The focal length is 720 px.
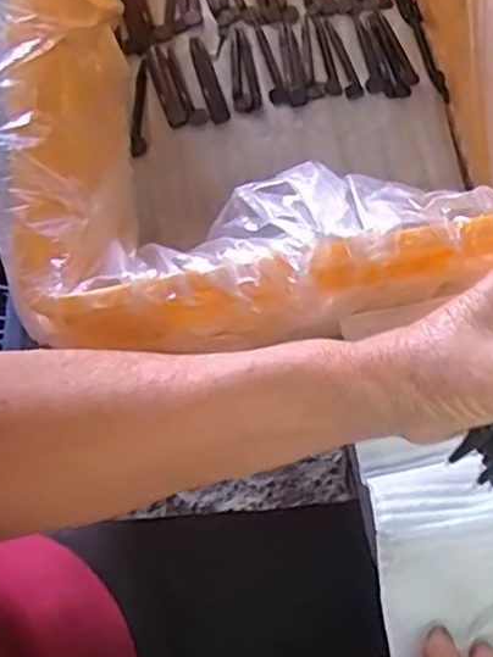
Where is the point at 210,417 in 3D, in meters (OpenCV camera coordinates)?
(-0.012, 0.035, 0.300)

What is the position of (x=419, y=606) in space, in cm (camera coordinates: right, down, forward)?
(8.2, 12.9, 33.1)

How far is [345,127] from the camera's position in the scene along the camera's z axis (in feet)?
2.071

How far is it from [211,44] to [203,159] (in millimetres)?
127

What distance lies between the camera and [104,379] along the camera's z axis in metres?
0.311

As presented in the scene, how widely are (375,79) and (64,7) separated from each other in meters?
0.290

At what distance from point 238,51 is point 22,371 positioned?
458 millimetres

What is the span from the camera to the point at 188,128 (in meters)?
0.644

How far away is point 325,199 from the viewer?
414 millimetres

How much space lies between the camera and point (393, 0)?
0.679m

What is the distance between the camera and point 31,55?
17.59 inches

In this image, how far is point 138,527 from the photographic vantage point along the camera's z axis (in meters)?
0.460

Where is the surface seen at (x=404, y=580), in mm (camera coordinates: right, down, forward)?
(75, 116, 331)

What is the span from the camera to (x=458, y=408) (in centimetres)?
26.0

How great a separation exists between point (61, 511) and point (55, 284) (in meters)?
0.128

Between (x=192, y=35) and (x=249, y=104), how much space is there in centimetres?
9.6

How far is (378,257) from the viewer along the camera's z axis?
388 millimetres
